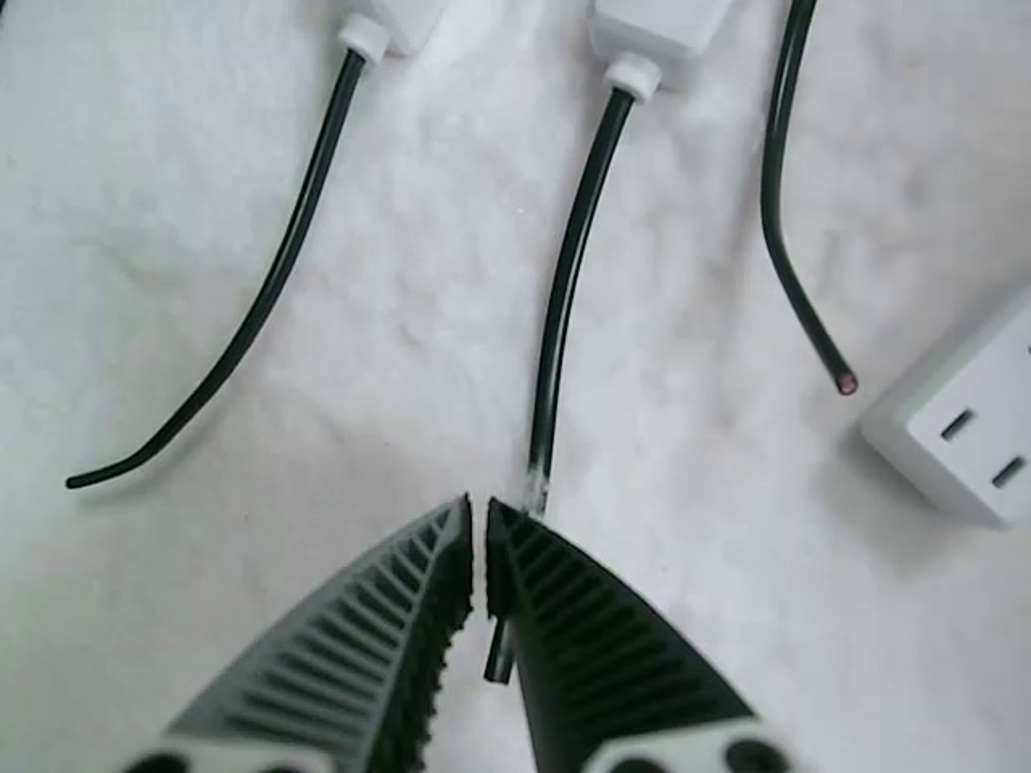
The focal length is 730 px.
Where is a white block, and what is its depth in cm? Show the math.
Location: (653, 33)
Endpoints: (590, 43), (709, 43)
Span in the image = 709 - 590 = 119 px
True span: about 2.4 cm
Depth = focal length * true span / span in the image = 730 * 2.4 / 119 = 14.7 cm
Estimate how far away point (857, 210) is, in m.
0.15
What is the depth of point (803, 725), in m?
0.15
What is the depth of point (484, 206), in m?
0.16
